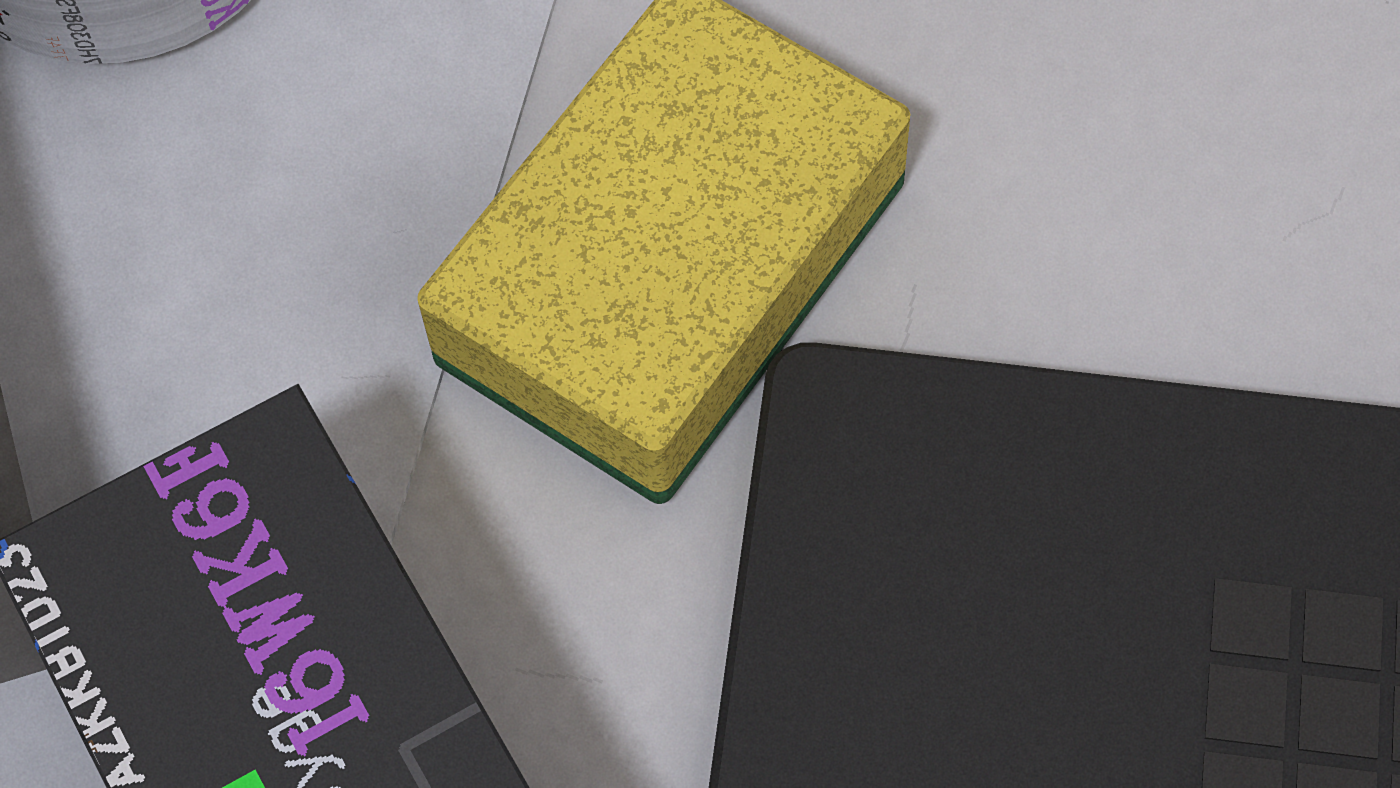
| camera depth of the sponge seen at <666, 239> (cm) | 58.1 |
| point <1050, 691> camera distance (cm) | 56.2 |
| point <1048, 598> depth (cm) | 57.1 |
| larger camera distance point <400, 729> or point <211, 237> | point <211, 237> |
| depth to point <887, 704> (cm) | 56.2 |
